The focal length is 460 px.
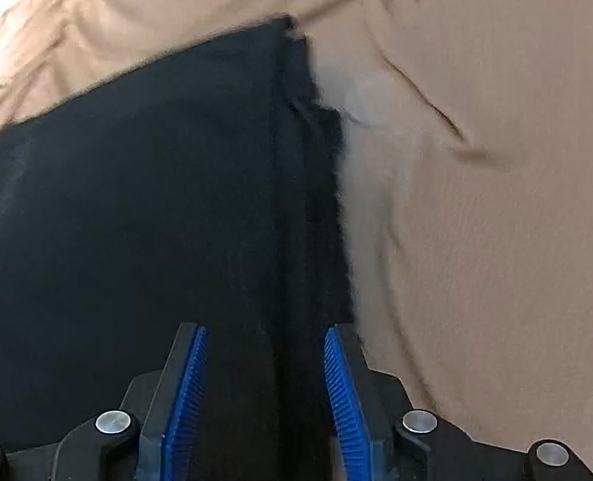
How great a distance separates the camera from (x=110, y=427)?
70 mm

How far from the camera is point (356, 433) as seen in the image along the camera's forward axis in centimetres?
7.6

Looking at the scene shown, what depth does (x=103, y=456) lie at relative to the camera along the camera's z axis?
0.063 meters

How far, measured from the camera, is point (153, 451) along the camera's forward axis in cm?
6.7

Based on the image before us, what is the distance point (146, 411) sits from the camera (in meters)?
0.077

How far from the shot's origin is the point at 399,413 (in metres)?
0.080

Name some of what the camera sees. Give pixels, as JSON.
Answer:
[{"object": "pants", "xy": [123, 240]}]

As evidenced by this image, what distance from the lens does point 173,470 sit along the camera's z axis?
66mm

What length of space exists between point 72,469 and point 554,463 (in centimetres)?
7.7

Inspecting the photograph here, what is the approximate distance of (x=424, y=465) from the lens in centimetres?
6.6

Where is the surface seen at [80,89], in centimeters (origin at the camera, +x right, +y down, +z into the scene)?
(-21.5, -15.0, 41.2)

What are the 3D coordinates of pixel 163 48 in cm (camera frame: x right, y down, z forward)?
(-12.3, -17.9, 39.5)
